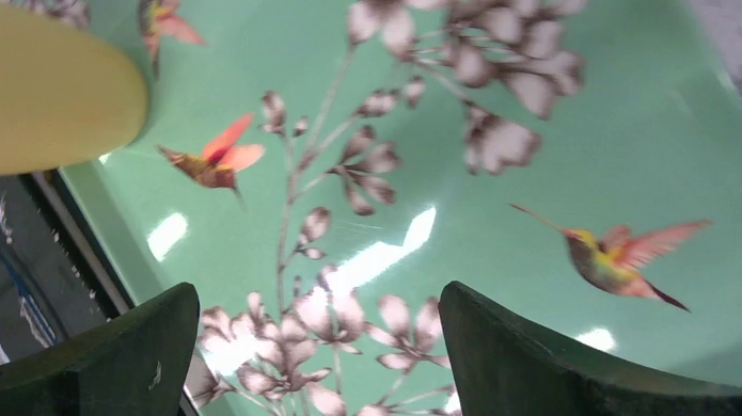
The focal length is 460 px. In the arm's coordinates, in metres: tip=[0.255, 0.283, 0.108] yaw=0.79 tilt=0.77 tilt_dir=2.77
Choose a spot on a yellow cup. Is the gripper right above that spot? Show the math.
Yellow cup: pixel (10, 96)
Spot straight below the gripper: (389, 237)
Gap right in the picture ~ -0.137 m
Gap up in the picture ~ 0.069 m
Picture right, in the arm's axes = (cos(yaw), sin(yaw)) = (cos(0.79), sin(0.79)) = (0.704, 0.710)
Picture up, in the arm's axes = (-sin(yaw), cos(yaw)) = (-0.710, 0.704)
Move = gap right * picture right + gap up * picture up = -0.137 * (0.704, 0.710) + 0.069 * (-0.710, 0.704) = (-0.145, -0.049) m
New position = tip + move = (0.255, 0.283) + (-0.145, -0.049) = (0.110, 0.234) m
Length of the move = sqrt((-0.145)**2 + (-0.049)**2) = 0.153 m
Lined up (within 0.02 m)? 0.153 >= 0.02, so no
